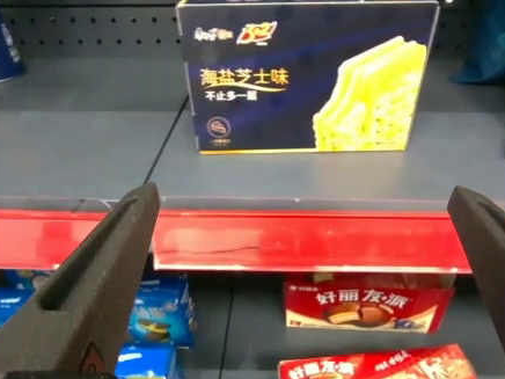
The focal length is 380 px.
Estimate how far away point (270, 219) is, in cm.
26.4
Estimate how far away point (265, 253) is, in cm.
27.5
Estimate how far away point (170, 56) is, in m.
0.506
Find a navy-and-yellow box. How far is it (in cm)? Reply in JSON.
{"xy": [306, 68], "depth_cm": 28.9}
